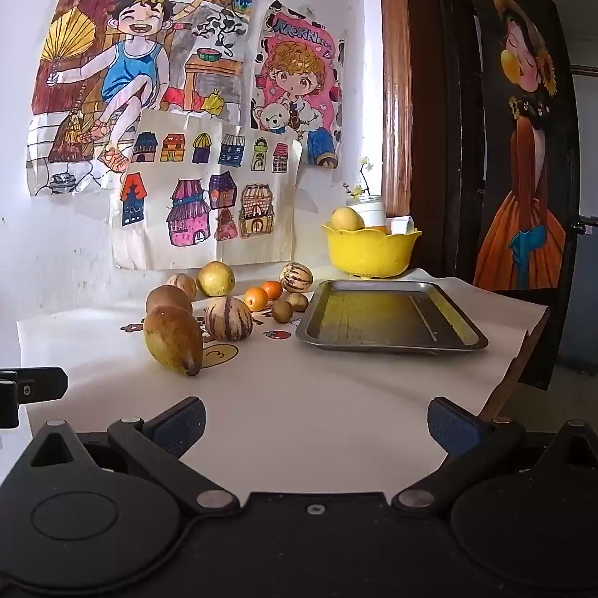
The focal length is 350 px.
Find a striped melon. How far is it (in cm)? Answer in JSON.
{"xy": [228, 319], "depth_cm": 34.2}
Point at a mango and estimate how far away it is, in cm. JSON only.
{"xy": [173, 339], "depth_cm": 26.6}
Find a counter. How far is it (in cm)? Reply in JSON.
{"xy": [359, 391], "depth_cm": 26.8}
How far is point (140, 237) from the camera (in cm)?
47.1
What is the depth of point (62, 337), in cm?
32.9
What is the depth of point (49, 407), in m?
0.201
